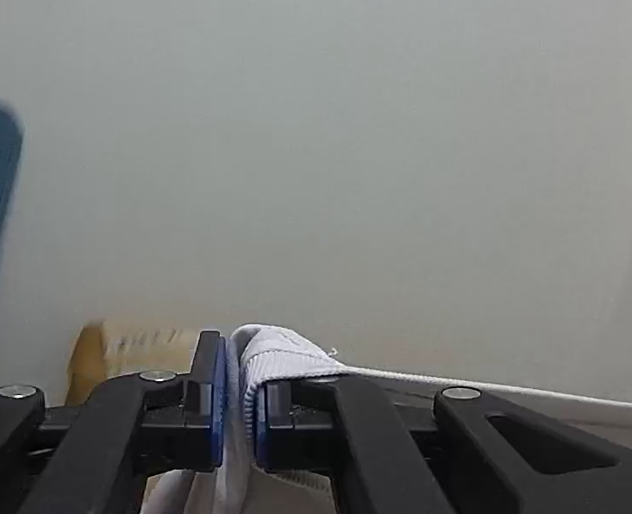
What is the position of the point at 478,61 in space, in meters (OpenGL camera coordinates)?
(0.344, 0.394, -1.261)

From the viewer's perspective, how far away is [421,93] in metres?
1.250

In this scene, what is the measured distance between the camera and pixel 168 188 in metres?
1.194

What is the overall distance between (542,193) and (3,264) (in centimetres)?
112.8

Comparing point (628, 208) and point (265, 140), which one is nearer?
point (265, 140)

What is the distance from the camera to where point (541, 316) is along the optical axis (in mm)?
1380

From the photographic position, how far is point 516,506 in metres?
0.070

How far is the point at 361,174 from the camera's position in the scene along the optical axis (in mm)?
1254

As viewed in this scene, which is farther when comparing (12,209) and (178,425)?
(12,209)

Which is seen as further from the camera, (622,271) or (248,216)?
(622,271)

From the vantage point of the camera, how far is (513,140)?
51.25 inches

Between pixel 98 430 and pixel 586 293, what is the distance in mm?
1466

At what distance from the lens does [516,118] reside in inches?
51.02

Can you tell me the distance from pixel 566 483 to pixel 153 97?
1.188 meters

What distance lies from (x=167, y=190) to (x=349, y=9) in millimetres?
502

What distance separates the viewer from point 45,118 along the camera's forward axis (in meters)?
1.137

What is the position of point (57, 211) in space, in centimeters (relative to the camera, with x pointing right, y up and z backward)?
(-49.5, 8.2, -116.8)
